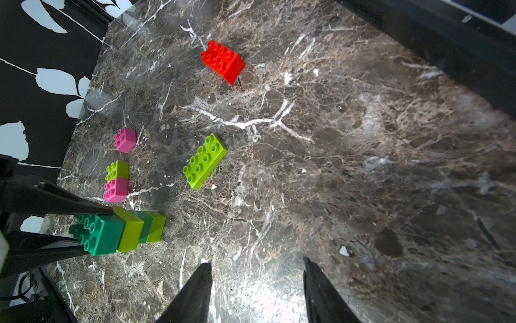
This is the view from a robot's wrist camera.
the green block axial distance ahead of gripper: 7.9cm
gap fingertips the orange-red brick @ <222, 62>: 22.9cm
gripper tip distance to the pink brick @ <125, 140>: 34.9cm
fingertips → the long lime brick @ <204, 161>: 15.3cm
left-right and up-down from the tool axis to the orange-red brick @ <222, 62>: left: 4.5cm / up: 9.6cm
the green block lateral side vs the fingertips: left
